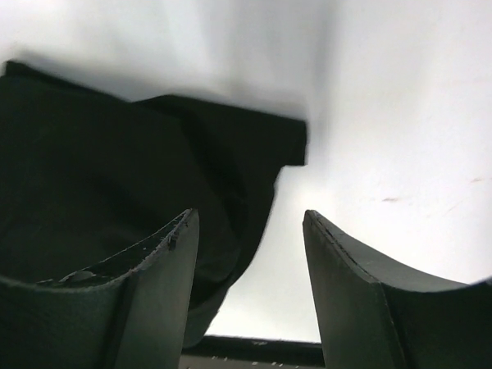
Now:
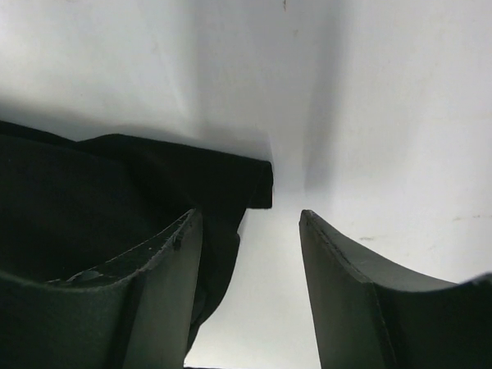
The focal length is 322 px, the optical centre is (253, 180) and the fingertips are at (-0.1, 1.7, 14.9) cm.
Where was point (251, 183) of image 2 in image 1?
[286, 143]
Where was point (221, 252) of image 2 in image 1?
[255, 209]
